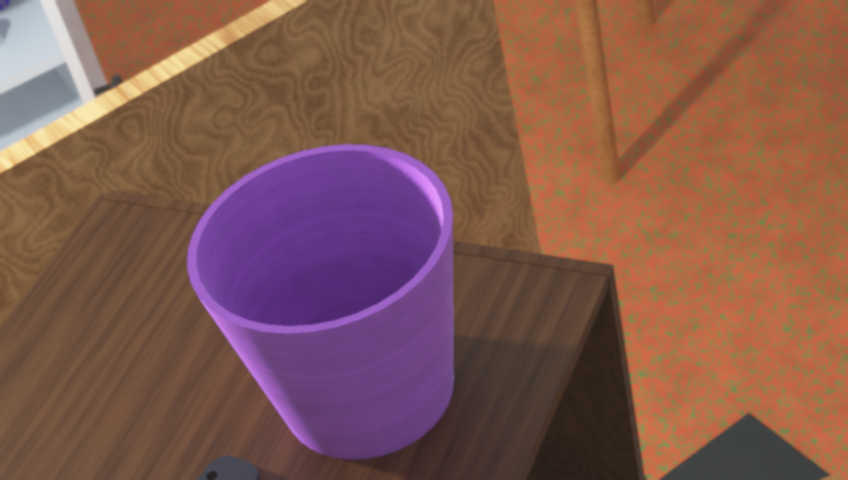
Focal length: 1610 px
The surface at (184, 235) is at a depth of 65.3 centimeters.
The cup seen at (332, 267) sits 57.5 centimeters from the camera.
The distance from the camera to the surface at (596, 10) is 216.0 centimeters.
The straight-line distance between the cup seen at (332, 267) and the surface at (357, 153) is 4.9 centimeters.
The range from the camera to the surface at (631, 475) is 67.2 centimeters.
